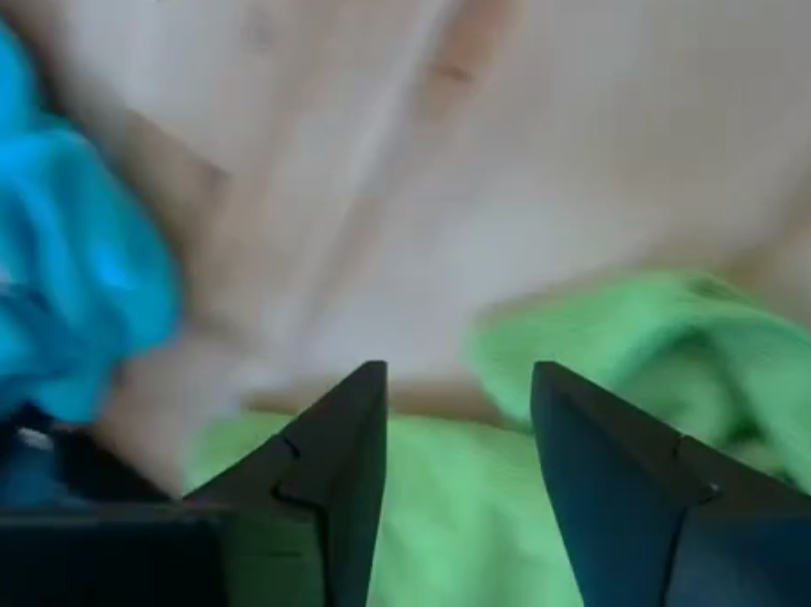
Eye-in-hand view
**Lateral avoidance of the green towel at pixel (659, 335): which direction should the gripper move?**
left

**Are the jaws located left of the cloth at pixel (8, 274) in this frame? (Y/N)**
N

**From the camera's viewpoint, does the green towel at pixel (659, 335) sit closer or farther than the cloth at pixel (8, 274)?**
closer

